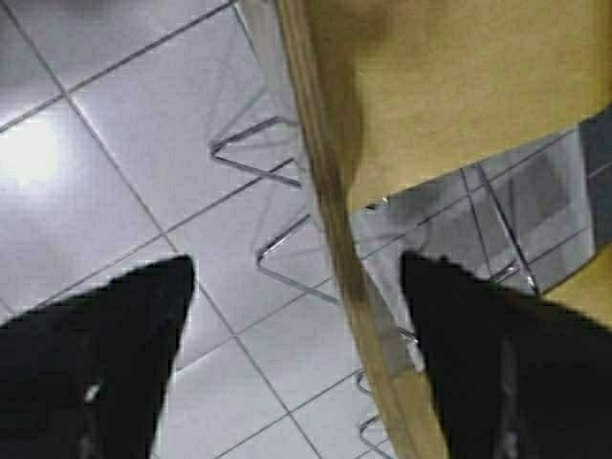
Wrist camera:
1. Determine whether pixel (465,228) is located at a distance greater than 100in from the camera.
Nope.
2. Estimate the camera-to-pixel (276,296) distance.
45.6in.
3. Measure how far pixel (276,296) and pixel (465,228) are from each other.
15.8in.
